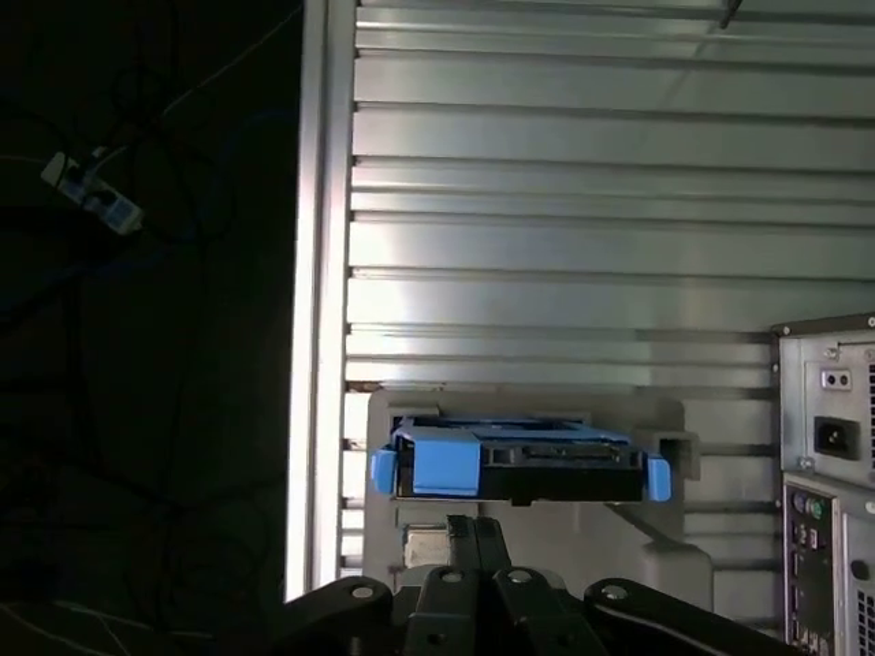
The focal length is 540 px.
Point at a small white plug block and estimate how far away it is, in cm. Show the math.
Position in the image: (89, 192)
Edge pixels: (48, 162), (139, 228)
Apparent size = √((139 - 48)² + (228 - 162)²) = 112 px
Actual size ≈ 24.3 cm
Depth = focal length · actual size / apparent size = 540 · 24.3 / 112 = 117.2 cm
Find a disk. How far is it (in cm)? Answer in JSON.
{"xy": [527, 463], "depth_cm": 21.8}
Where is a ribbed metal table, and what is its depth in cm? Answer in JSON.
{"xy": [574, 205], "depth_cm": 38.4}
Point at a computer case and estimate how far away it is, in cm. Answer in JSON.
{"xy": [827, 453], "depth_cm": 34.1}
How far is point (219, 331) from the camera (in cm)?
118.4
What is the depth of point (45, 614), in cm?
114.8
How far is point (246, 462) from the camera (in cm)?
117.1
